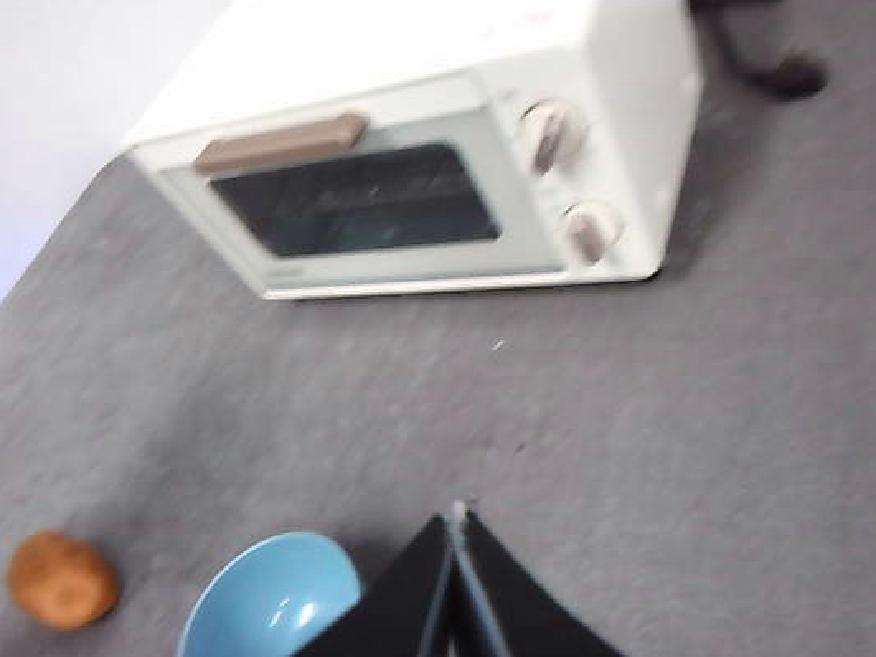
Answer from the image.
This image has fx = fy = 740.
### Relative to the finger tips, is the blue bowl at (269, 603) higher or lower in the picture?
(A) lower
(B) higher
A

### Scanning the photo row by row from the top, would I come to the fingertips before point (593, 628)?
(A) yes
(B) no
A

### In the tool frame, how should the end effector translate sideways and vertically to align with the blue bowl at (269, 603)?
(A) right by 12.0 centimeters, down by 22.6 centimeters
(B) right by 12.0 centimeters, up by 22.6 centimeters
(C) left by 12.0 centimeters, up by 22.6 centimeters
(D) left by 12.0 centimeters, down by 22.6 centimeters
D

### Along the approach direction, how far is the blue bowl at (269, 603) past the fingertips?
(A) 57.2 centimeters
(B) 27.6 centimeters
B

